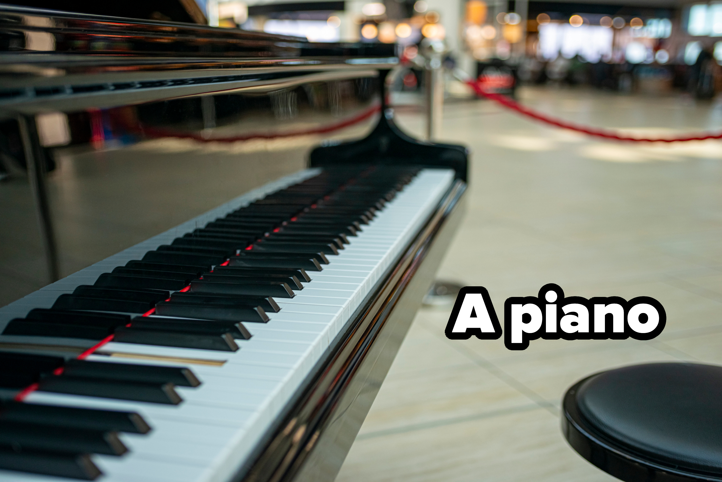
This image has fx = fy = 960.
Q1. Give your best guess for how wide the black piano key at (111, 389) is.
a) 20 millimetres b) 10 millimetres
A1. b)

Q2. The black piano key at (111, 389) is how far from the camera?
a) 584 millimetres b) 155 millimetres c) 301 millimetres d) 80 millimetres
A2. a)

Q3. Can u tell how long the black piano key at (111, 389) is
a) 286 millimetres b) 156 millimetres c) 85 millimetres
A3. c)

